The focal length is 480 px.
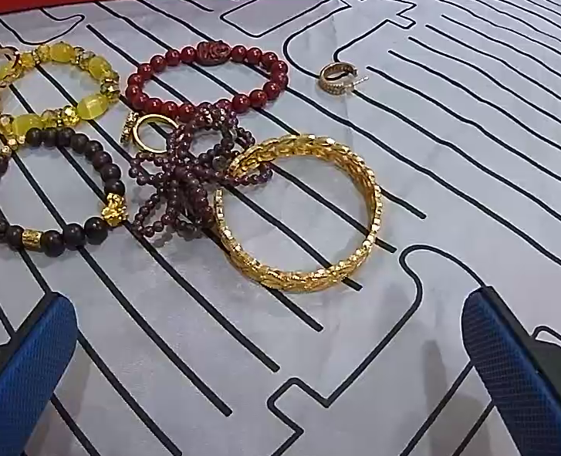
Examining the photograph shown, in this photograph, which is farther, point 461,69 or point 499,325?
point 461,69

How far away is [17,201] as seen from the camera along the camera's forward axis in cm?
16.7

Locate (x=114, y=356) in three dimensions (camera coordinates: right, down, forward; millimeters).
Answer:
(-49, 39, 133)

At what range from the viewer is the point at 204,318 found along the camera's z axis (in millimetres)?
142

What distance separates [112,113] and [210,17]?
3.27 inches

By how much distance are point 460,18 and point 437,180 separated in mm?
130

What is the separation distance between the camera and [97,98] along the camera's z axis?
0.630ft

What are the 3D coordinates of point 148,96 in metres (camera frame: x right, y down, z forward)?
(-0.057, -0.056, 0.195)

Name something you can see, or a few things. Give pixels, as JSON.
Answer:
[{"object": "small ring", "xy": [339, 76]}, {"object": "wide gold bangle", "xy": [299, 268]}]

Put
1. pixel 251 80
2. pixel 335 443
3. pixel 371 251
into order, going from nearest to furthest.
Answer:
pixel 335 443, pixel 371 251, pixel 251 80

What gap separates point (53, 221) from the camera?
0.530 feet

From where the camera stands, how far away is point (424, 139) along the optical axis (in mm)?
185

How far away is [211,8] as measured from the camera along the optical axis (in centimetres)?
24.3

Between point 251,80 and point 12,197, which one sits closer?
point 12,197

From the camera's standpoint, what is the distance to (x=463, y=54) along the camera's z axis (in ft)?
0.721

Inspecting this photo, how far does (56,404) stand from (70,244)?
56 mm

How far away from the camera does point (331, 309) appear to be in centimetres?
14.4

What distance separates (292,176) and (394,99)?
0.063 m
